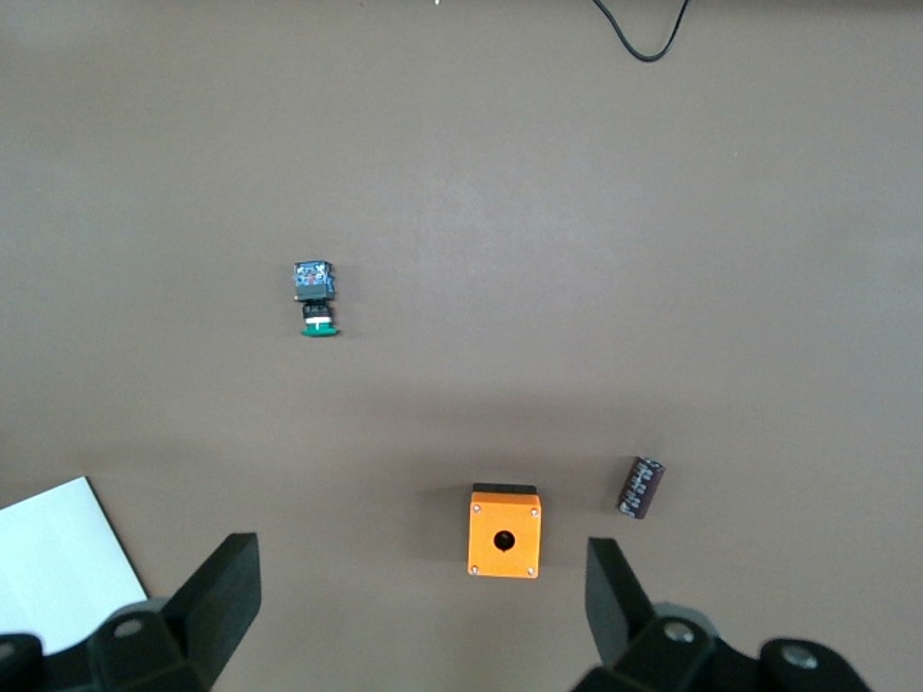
left or right for the orange box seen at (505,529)
Reply in plain English. Answer: Right, no doubt.
find the forward offset of the orange box from the fingertips along the gripper's axis
No need to be exact. Reply in plain English. Answer: It's 0.39 m.
